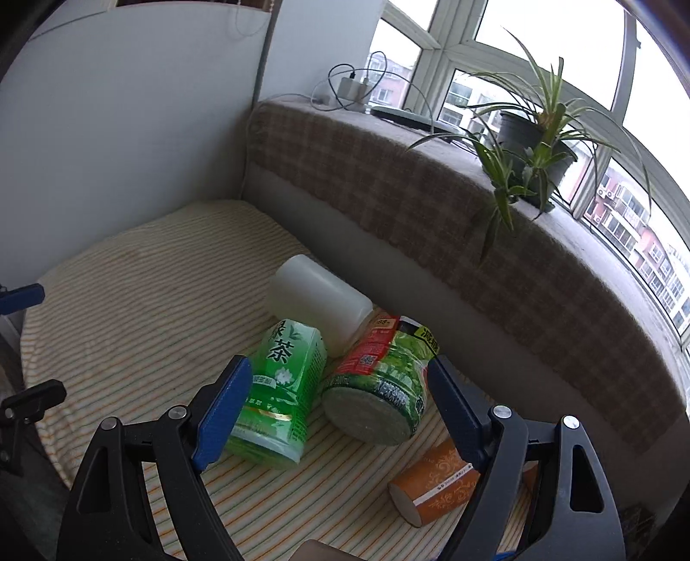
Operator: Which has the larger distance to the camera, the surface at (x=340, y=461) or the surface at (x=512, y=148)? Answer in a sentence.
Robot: The surface at (x=512, y=148) is farther.
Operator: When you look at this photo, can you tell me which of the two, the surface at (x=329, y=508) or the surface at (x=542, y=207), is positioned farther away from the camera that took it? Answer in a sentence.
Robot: It's the surface at (x=542, y=207).
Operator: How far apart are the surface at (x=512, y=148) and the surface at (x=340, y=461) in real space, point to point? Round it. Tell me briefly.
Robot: Close to 18 in.
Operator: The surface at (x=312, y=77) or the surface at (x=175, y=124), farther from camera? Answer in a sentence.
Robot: It would be the surface at (x=312, y=77).
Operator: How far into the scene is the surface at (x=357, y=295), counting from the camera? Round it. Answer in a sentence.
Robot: That's 10 in.
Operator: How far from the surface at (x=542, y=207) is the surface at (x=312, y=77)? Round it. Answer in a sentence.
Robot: My estimate is 21 in.
